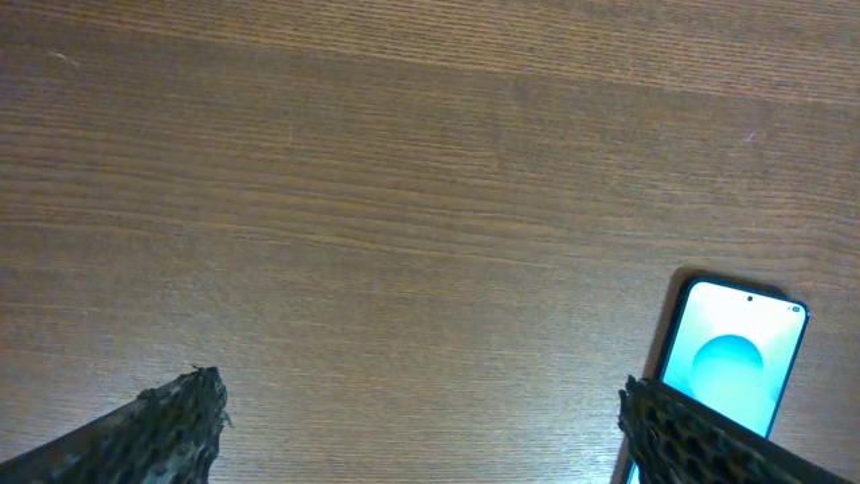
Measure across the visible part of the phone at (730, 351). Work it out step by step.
True size ≈ 7.9 cm
Opposite edges: (668, 331), (789, 371)
Size in the image = √((789 - 668)² + (371 - 331)²) = 127 px
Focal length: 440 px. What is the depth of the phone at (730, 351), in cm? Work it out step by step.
Distance from the camera = focal length × true size / size in the image = 440 × 7.9 / 127 = 27.4 cm
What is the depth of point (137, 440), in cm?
6.9
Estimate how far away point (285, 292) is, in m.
0.248
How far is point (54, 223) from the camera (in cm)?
23.7
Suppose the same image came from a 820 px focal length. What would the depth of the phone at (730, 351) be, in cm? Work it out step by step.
Distance from the camera = focal length × true size / size in the image = 820 × 7.9 / 127 = 51.0 cm
